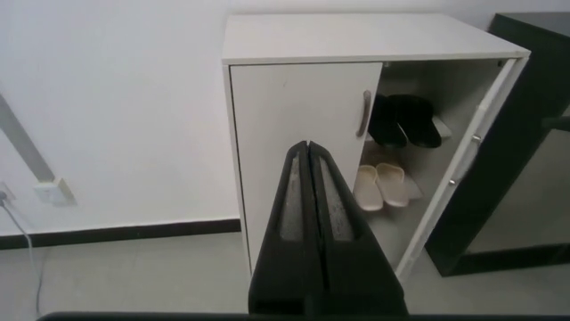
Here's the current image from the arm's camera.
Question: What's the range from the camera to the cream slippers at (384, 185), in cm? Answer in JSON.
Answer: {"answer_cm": 70.2}

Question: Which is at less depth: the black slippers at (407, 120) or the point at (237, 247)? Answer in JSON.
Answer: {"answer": "black slippers at (407, 120)"}

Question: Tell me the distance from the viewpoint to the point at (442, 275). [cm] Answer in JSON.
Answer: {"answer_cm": 85.6}

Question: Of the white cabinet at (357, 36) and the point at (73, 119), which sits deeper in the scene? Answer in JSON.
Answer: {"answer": "point at (73, 119)"}

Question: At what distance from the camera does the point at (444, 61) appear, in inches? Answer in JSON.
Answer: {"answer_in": 23.1}

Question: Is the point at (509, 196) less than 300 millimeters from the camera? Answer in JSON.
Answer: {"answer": false}

